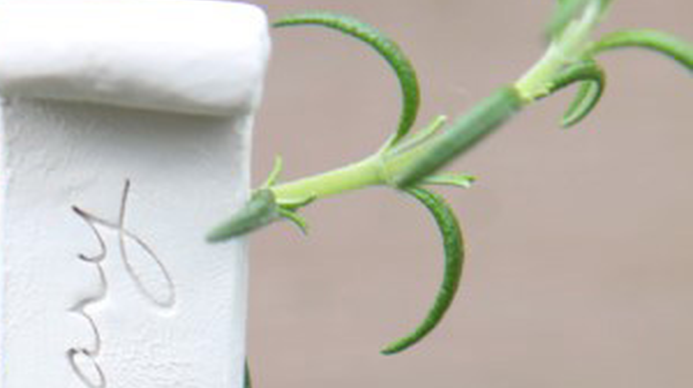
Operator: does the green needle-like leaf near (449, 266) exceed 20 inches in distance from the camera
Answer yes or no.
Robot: no
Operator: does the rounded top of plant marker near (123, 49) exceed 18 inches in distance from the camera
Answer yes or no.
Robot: no
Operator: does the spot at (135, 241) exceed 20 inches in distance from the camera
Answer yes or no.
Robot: no
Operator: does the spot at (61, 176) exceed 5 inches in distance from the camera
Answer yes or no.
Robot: yes
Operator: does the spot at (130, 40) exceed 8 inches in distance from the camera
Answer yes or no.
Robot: yes
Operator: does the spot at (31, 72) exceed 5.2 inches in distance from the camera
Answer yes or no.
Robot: yes
